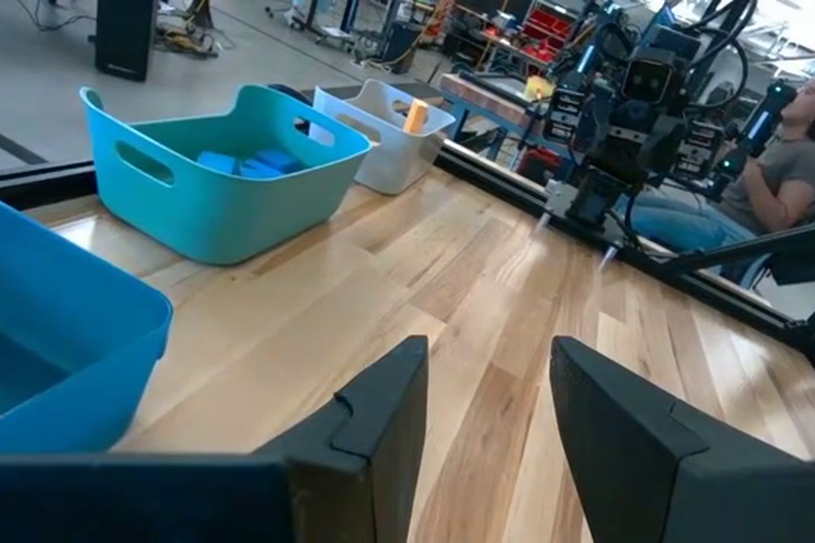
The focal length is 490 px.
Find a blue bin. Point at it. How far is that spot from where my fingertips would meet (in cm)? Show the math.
Where the fingertips would meet: pixel (498, 361), depth ≈ 11.0 cm
Blue bin: pixel (219, 216), depth ≈ 31.1 cm
Ahead = object depth - fingertip depth = 31.1 - 11.0 = 20.1 cm
Right of the fingertips ≈ -15.9 cm
Down from the fingertips ≈ -5.7 cm
Total distance = sqrt(ahead^2 + right^2 + down^2) = sqrt(20.1^2 + (-15.9)^2 + (-5.7)^2) = 26.3 cm
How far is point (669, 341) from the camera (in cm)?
53.8
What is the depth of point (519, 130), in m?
1.677
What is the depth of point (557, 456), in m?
0.319
